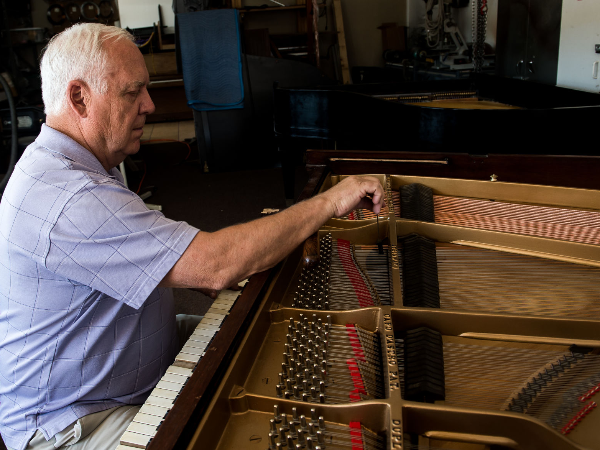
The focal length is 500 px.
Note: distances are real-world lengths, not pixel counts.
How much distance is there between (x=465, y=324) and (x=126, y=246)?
0.79 m

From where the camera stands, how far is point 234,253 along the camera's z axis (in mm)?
1167

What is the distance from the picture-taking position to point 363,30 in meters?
8.29

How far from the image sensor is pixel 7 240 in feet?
3.89

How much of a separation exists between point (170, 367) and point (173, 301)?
0.44m

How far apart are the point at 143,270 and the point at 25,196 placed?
1.05 feet

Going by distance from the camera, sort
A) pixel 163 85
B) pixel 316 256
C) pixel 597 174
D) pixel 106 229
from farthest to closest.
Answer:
pixel 163 85 > pixel 597 174 > pixel 316 256 > pixel 106 229

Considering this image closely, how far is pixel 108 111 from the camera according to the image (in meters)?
1.31

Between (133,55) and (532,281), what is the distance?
1.31 metres

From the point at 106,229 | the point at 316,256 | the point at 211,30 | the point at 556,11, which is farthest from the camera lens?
the point at 211,30

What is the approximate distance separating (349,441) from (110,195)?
28.7 inches

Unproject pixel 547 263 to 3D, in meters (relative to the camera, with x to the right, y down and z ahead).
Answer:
(0.78, 0.12, 1.55)

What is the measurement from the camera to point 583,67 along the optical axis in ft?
11.6

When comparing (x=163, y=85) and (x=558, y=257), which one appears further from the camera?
(x=163, y=85)

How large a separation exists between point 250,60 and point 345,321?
4.60m

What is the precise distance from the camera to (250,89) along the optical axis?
5.37 metres

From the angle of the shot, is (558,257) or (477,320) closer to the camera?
(477,320)

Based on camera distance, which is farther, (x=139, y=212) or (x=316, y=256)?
(x=316, y=256)

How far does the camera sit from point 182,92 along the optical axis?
27.5 ft

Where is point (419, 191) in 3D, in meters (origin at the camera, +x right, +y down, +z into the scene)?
(0.46, -0.13, 1.90)

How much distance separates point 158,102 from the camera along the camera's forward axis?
839cm

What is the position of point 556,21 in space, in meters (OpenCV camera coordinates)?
(1.98, -1.57, 3.79)

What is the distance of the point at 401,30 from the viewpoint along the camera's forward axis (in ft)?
25.6
